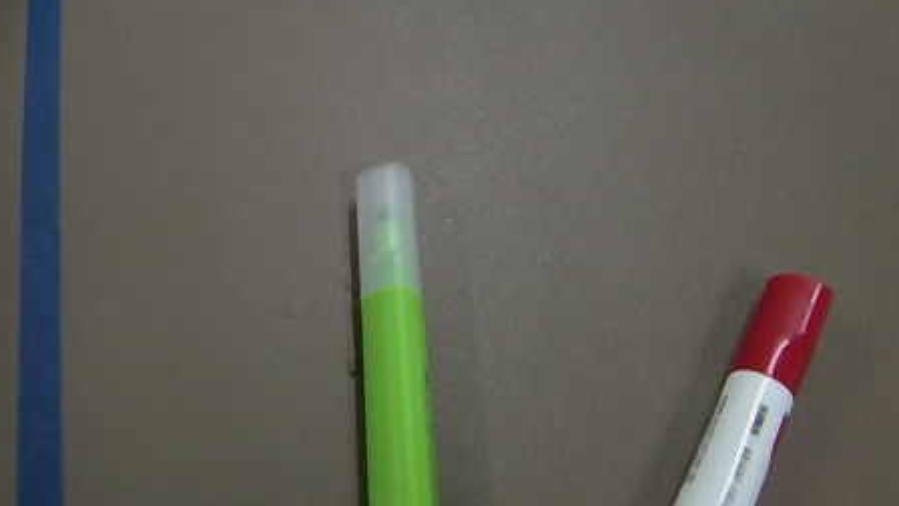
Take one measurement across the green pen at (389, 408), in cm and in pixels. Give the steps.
Real size ≈ 1.4 cm
Edges: (365, 410), (427, 407)
Size in the image = √((427 − 365)² + (410 − 407)²) = 62 px
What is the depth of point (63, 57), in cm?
27.2
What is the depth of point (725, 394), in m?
0.215
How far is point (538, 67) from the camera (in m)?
0.278
